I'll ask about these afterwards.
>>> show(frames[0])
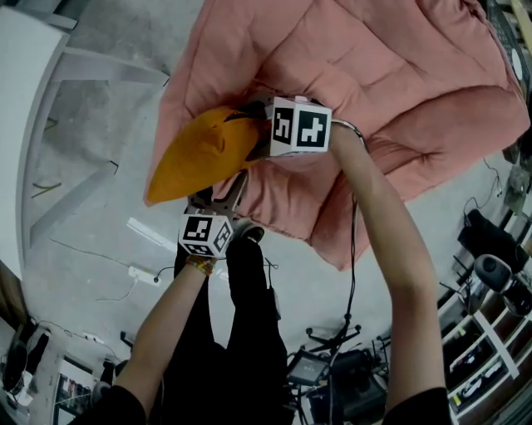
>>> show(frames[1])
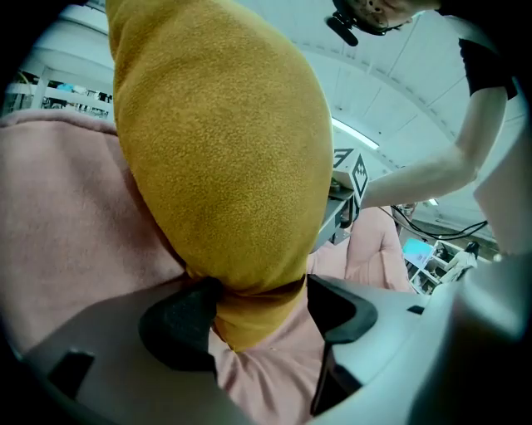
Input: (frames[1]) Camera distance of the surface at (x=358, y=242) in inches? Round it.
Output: That's 16 inches.
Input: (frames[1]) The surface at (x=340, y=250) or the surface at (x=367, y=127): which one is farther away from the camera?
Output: That would be the surface at (x=367, y=127).
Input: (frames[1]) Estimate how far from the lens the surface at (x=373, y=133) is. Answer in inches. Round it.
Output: Roughly 86 inches from the viewpoint.
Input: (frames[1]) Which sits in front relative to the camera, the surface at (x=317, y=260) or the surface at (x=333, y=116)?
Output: The surface at (x=317, y=260) is nearer the lens.
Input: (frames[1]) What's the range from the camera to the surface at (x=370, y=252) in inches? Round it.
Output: The surface at (x=370, y=252) sits about 15 inches away.
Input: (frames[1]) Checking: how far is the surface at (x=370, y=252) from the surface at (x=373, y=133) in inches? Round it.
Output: roughly 140 inches
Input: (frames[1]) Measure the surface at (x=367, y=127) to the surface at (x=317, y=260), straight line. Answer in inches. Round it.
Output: Just about 143 inches.
